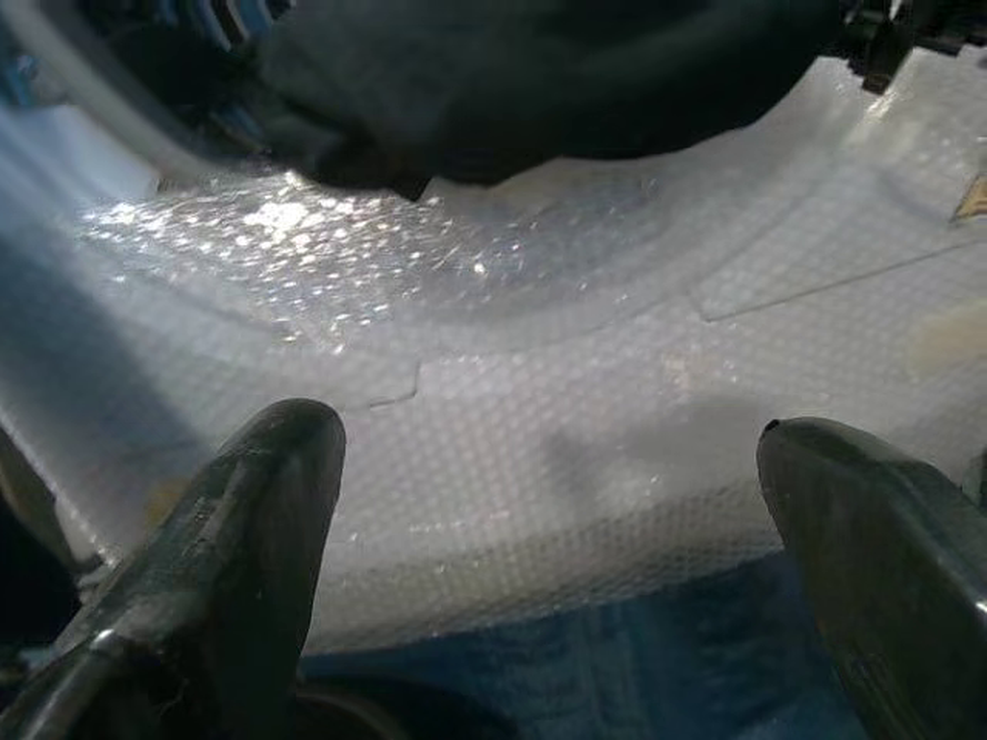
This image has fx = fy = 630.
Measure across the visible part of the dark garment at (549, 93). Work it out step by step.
Real size: about 19.3 cm
Edges: (253, 93), (785, 93)
Size in the image = 785 - 253 = 532 px
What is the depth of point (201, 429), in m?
0.297
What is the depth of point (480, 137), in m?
0.207
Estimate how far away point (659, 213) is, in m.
0.276
